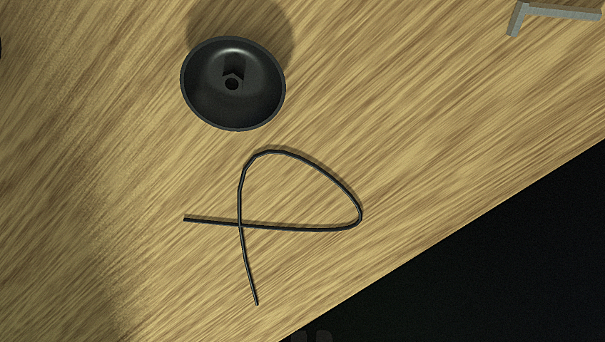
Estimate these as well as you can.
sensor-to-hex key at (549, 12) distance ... 0.33 m
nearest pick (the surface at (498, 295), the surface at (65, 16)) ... the surface at (65, 16)
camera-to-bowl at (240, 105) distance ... 0.38 m
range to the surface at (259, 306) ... 0.54 m
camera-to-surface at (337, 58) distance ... 0.36 m
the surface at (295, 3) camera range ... 0.33 m
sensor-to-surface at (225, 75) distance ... 0.35 m
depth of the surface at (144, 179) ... 0.43 m
